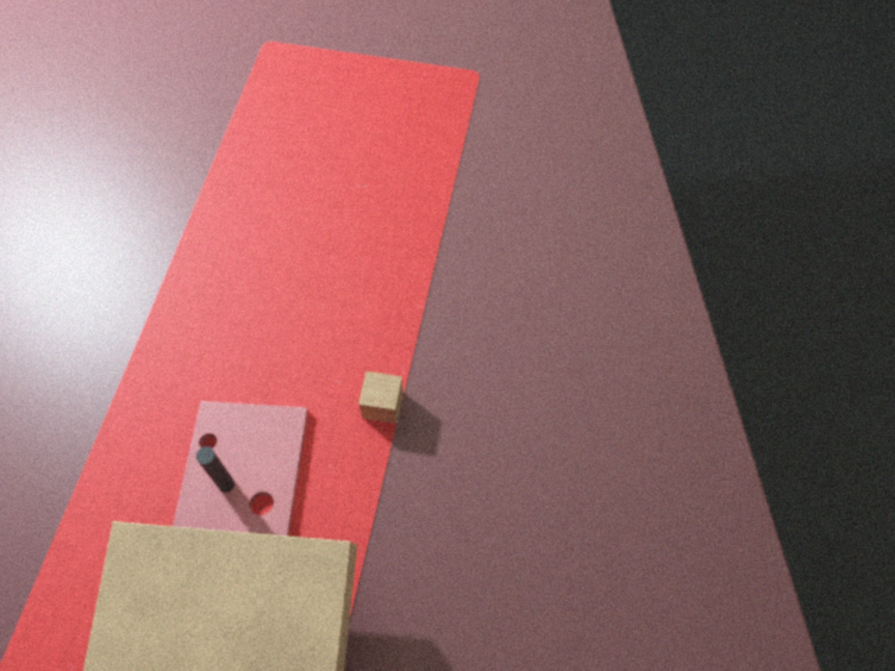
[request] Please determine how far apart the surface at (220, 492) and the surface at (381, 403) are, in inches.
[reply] roughly 5 in
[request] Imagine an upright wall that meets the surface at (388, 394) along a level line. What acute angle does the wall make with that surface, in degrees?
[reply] roughly 90°
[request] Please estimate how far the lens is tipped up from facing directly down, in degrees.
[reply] roughly 29°
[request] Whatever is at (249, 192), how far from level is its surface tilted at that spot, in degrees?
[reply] roughly 0°
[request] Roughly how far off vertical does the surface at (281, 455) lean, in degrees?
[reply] roughly 90°
